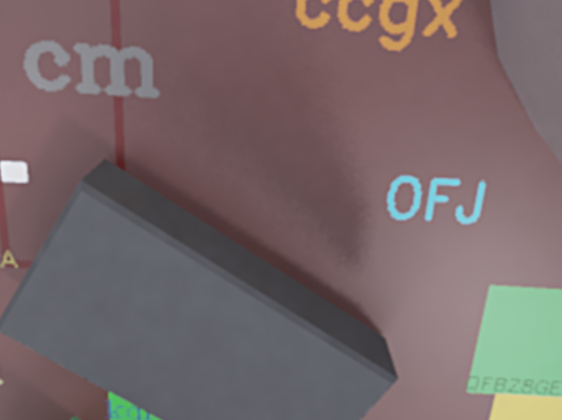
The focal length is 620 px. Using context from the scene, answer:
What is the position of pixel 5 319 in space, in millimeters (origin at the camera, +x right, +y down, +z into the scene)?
(-61, 24, 133)

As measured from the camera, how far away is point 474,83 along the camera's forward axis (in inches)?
5.50

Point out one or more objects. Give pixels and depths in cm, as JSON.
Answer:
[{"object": "block", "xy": [196, 330], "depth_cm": 13.4}]

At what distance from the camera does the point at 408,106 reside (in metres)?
0.141

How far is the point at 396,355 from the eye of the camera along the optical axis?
161mm

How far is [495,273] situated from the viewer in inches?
6.05

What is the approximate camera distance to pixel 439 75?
0.457ft

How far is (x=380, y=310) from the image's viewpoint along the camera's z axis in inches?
6.18

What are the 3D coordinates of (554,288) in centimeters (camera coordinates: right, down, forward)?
(6.9, 2.0, 15.5)

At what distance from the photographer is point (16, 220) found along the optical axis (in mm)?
149

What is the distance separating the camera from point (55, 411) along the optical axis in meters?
0.166

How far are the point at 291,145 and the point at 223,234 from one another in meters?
0.027
